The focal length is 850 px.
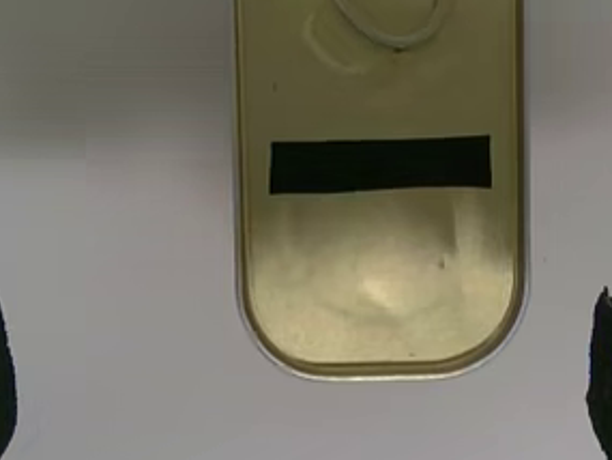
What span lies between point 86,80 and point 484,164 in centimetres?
10.0

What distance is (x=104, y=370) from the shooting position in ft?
0.69

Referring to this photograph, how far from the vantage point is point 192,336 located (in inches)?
8.32

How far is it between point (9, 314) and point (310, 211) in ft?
0.29

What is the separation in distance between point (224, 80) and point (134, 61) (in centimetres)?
2.2

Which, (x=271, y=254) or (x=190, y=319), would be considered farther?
(x=190, y=319)

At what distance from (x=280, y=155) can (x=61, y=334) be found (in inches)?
3.27

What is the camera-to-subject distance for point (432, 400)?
0.700ft

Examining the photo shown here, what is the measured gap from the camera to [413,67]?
16.2cm

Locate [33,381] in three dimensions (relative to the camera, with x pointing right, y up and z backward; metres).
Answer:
(-0.067, -0.038, -0.212)

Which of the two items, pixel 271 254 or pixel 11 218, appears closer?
pixel 271 254

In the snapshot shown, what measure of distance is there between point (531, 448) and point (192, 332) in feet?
0.30

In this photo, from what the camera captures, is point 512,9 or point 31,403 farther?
point 31,403

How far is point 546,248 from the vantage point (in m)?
0.21

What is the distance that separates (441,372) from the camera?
0.17 m

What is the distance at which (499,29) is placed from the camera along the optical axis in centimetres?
16.1

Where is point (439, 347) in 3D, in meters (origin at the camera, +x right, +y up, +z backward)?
(0.026, -0.023, -0.165)

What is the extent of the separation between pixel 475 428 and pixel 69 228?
113 mm

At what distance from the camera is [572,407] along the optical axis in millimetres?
214

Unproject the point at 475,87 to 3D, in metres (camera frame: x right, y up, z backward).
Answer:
(0.033, 0.028, -0.162)

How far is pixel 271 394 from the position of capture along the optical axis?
0.21 m
